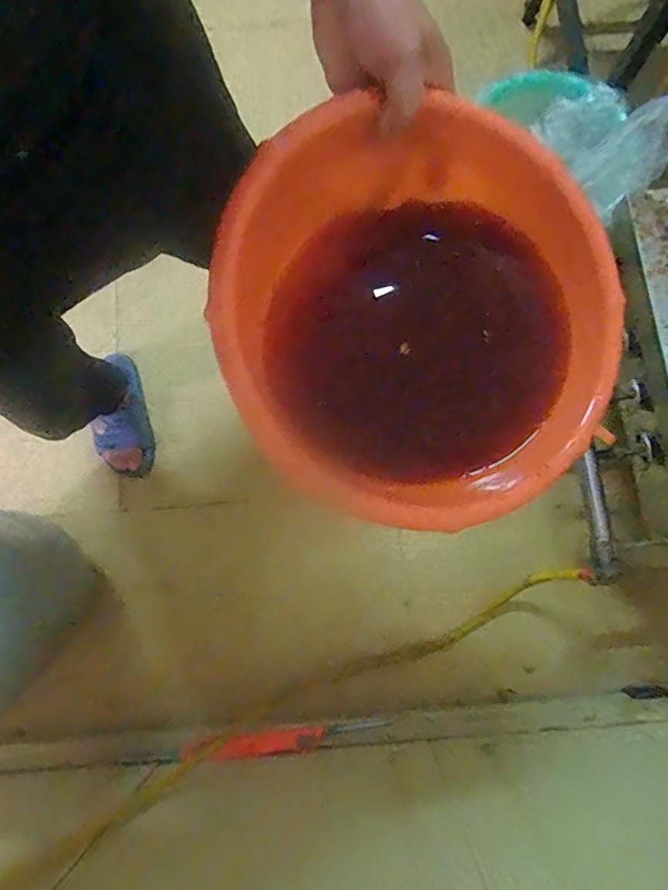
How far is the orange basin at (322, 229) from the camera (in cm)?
42.8
